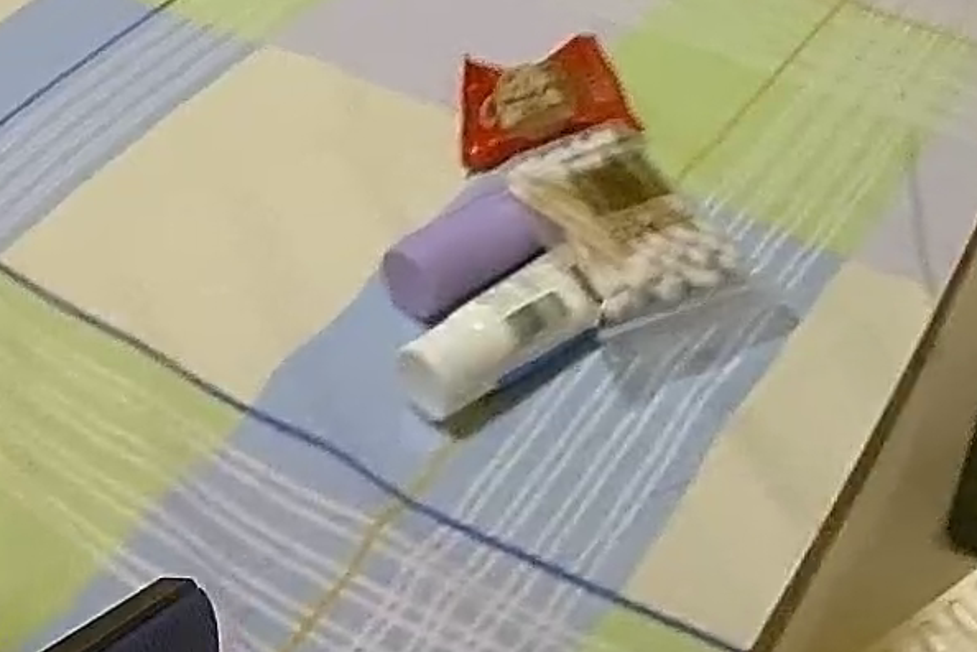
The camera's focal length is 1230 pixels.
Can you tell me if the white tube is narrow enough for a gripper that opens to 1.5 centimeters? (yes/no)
no
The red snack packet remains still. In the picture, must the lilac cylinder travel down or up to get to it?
up
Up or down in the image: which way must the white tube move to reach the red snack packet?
up
